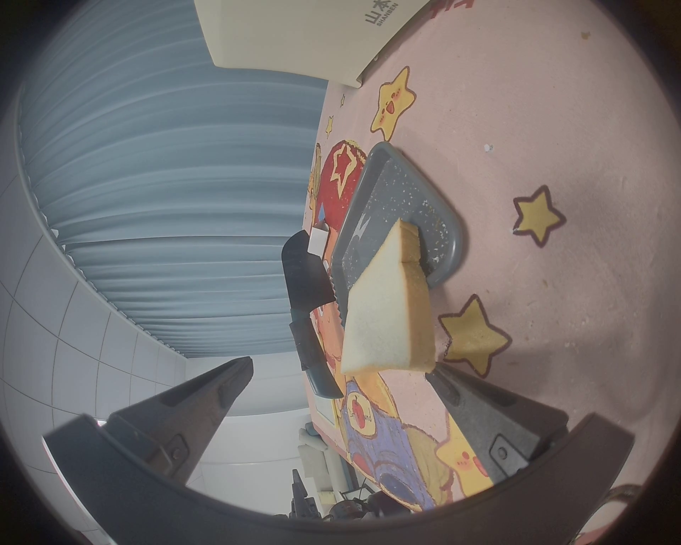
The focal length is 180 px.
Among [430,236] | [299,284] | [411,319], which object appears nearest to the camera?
[411,319]

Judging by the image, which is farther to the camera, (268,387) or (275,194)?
(268,387)

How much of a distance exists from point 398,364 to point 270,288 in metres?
1.684

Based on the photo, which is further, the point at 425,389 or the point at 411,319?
the point at 425,389

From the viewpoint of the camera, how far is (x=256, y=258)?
1256mm

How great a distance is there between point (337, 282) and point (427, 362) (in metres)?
0.160

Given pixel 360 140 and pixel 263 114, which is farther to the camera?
pixel 263 114

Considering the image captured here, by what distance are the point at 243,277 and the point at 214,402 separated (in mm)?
1531

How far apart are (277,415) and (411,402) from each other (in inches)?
142.16

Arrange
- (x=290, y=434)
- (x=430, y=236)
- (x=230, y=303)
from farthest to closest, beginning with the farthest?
(x=290, y=434), (x=230, y=303), (x=430, y=236)

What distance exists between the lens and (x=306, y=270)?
0.286m

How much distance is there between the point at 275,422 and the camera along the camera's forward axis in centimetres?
271.6

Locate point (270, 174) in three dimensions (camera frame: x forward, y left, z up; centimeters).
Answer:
(85.1, 36.2, 50.6)

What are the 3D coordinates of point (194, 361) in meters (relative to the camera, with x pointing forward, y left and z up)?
(2.798, 2.876, -1.761)

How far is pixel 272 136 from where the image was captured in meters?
0.686

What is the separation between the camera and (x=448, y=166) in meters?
0.078

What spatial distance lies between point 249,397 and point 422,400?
3.989 meters

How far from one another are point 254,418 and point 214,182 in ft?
11.411

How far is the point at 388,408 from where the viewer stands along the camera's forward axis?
0.136m

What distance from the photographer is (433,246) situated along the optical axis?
89 mm

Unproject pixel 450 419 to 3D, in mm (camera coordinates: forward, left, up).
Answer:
(77, -62, -84)

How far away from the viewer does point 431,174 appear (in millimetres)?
89

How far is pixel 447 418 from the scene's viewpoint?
0.259ft
